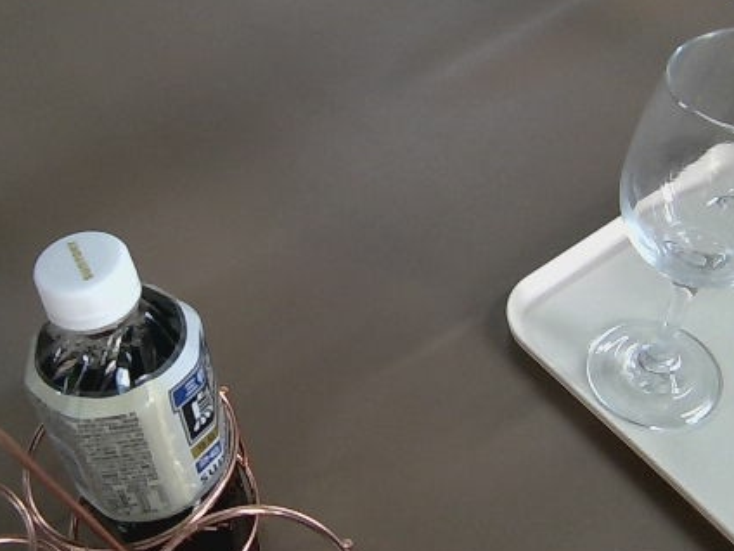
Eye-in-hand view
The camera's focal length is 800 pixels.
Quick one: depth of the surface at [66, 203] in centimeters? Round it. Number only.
58

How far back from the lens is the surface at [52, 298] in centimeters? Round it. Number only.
24

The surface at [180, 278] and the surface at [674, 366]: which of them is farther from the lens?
surface at [180, 278]

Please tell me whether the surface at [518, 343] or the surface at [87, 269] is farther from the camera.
surface at [518, 343]

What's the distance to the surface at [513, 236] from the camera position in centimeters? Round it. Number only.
52

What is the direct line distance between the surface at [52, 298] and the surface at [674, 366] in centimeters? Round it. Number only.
34

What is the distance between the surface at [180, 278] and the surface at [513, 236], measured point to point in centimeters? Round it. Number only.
22

